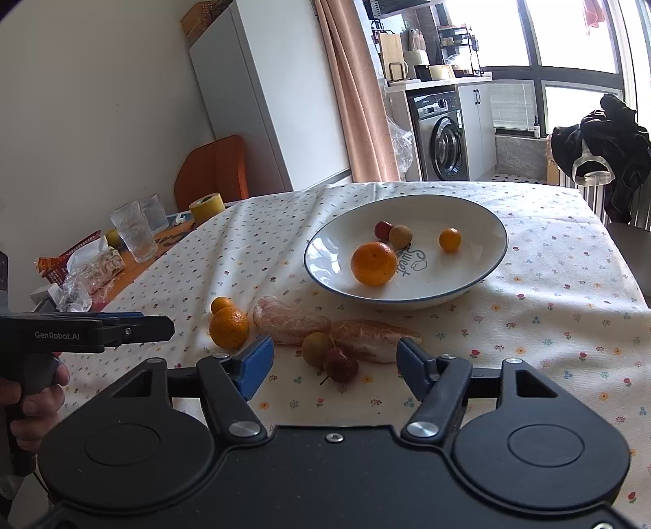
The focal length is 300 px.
(1) Depth estimate for the spot at (440, 431), please. Report lengths in cm. A rough figure will do.
Solution: 5 cm
(2) please estimate depth for the spot at (384, 156)
Report lengths in cm. A rough figure will do.
Solution: 134 cm
(3) Who's farther from the camera here, the spot at (558, 260) or the spot at (517, 342)?
Solution: the spot at (558, 260)
(4) Is the spot at (496, 260) more than 50 cm from where the picture was taken?
Solution: no
(5) Please compare the spot at (550, 482) and the spot at (387, 285) and say which is nearer to the camera.
Solution: the spot at (550, 482)
